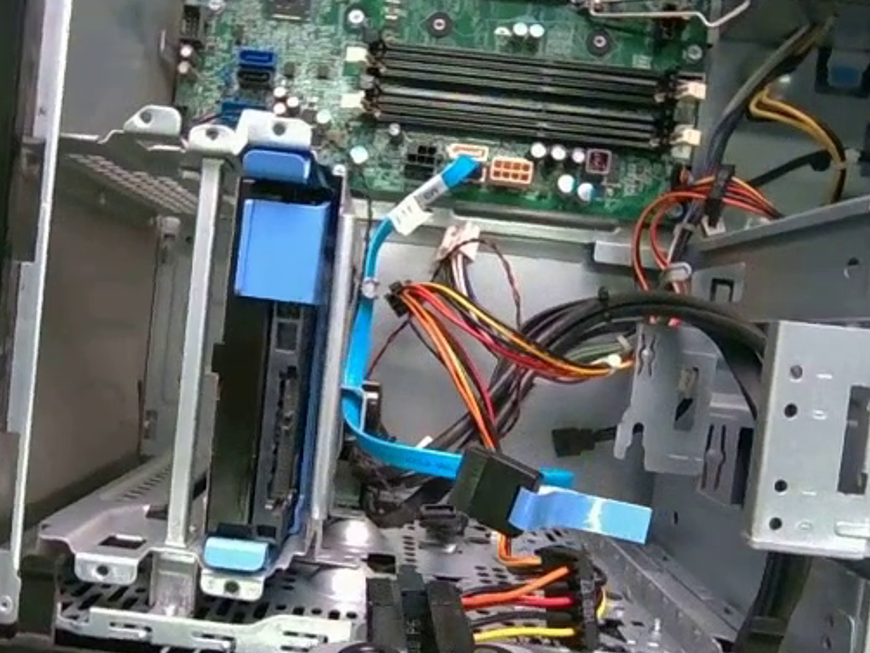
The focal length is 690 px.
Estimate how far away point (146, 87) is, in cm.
29.5
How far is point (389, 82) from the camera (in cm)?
31.6
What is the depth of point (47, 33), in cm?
17.4
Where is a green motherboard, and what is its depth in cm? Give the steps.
Pixel: (420, 38)
Edge pixels: (184, 34), (697, 78)
Apparent span = √((697 - 184)² + (78 - 34)²) = 515 px
Physical span ≈ 23.5 cm
Distance = focal length · physical span / apparent span = 690 · 23.5 / 515 = 31.5 cm
